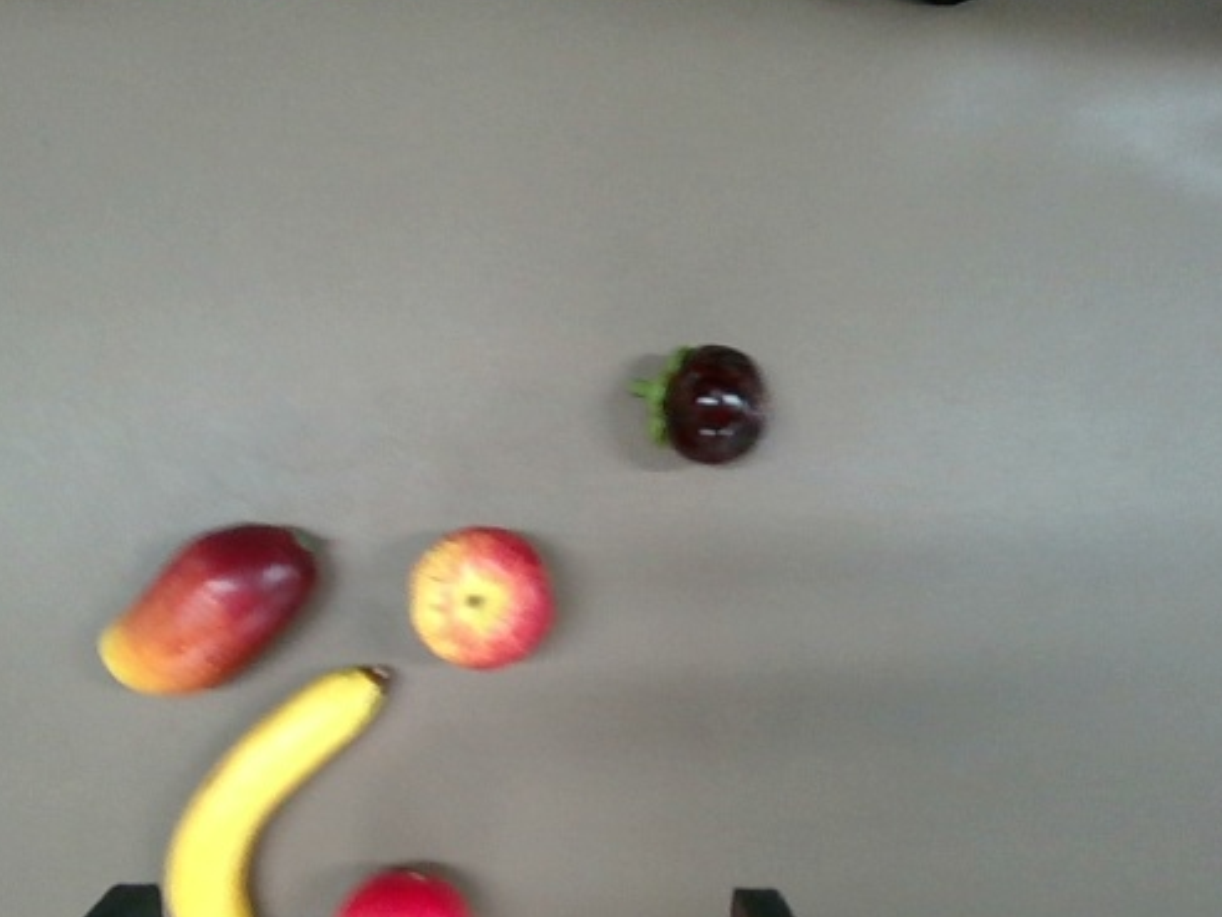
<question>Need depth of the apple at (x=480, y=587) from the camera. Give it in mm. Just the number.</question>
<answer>476</answer>
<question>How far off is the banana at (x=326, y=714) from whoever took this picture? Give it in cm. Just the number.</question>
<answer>51.0</answer>
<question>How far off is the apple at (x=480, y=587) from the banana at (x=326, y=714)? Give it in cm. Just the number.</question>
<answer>11.2</answer>
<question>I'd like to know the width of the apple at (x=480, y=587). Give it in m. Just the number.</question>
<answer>0.071</answer>
